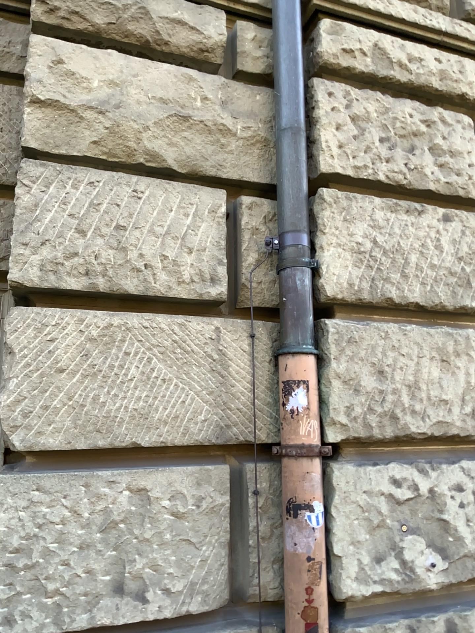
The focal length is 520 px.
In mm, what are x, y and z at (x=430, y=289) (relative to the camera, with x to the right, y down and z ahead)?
(769, -81, 2076)

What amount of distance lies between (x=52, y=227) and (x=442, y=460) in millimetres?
1604

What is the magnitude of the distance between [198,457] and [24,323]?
715mm

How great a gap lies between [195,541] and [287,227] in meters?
1.14

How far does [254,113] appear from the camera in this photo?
2.16 m

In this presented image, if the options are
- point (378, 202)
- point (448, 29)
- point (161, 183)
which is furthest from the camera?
point (448, 29)

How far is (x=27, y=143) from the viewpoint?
1823 millimetres

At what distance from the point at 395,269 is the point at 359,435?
66cm

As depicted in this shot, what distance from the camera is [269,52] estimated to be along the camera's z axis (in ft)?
7.25

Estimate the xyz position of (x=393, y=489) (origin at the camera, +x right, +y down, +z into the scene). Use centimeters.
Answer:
(54, 62, 181)

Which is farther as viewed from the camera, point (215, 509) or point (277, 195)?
point (277, 195)

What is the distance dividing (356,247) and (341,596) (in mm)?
1214

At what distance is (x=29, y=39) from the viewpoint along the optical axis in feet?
6.24

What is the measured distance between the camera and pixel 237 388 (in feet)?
6.05

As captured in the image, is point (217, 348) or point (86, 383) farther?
point (217, 348)

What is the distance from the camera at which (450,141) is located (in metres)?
2.31

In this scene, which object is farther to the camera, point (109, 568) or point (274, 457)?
point (274, 457)

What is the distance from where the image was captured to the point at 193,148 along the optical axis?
2.02 m

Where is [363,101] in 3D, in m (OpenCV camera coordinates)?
(0.53, -0.87, 2.19)

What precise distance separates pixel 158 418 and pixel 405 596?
108cm

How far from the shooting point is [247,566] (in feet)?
5.81

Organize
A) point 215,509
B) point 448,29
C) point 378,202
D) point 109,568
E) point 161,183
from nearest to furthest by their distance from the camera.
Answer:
point 109,568, point 215,509, point 161,183, point 378,202, point 448,29

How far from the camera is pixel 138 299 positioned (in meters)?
1.90
